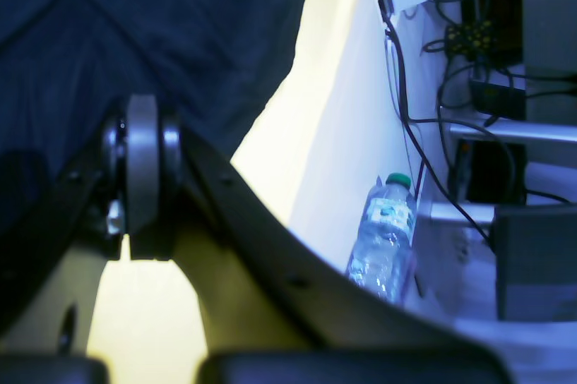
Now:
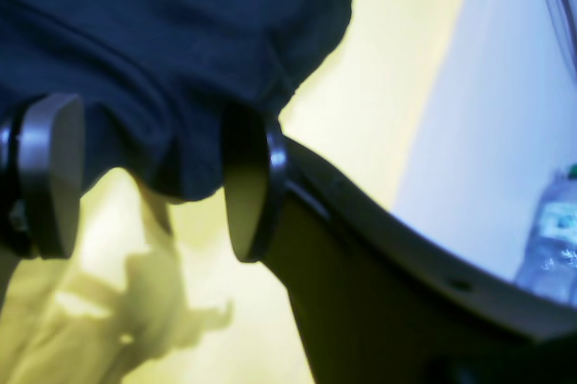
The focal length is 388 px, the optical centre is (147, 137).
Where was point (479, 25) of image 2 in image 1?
[352, 70]
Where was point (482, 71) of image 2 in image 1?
[350, 103]
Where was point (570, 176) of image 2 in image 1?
[389, 181]
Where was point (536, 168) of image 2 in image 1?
[372, 174]
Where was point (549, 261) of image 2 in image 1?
[376, 239]
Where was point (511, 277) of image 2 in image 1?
[353, 249]
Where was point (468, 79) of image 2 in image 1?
[343, 108]
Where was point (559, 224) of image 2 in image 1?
[382, 213]
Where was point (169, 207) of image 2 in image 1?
hidden
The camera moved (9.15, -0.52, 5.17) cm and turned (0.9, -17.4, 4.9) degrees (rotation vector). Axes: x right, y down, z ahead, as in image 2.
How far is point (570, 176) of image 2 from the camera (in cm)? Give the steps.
Same point in image 1: (389, 181)
Lens distortion: too large to triangulate
Depth by eye ≈ 39.3 cm
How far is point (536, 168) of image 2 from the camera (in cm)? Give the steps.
Same point in image 1: (372, 174)
Lens distortion: too large to triangulate
Depth by eye ≈ 40.6 cm
